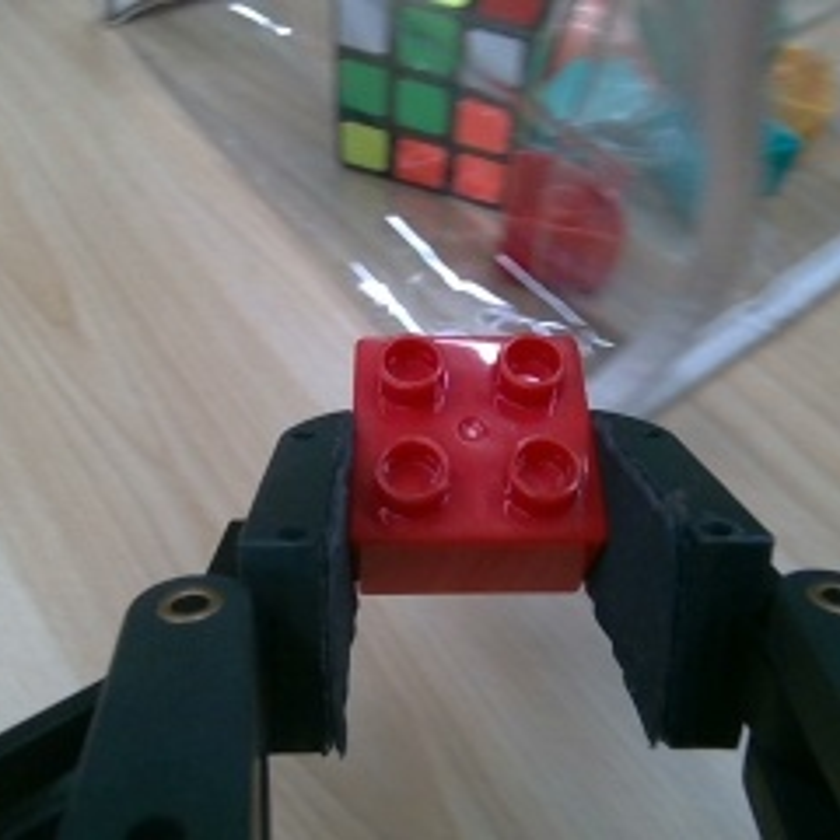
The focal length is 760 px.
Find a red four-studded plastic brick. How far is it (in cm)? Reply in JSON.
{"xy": [477, 498], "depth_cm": 9.0}
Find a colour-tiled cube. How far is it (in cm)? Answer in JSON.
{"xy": [432, 54], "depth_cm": 20.0}
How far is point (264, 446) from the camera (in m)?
0.18
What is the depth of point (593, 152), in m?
0.21
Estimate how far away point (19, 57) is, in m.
0.27
